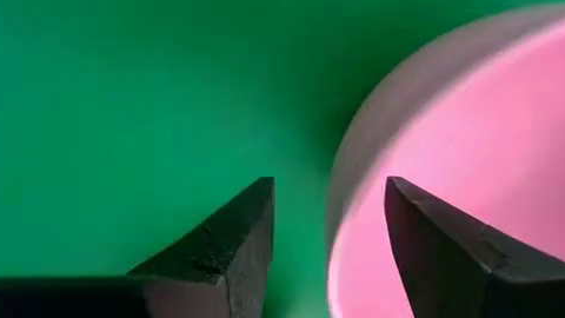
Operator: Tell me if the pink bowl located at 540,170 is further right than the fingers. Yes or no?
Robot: yes
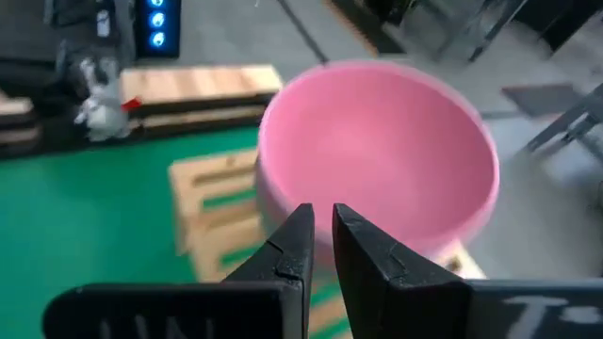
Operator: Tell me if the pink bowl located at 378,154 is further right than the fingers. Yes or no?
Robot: yes
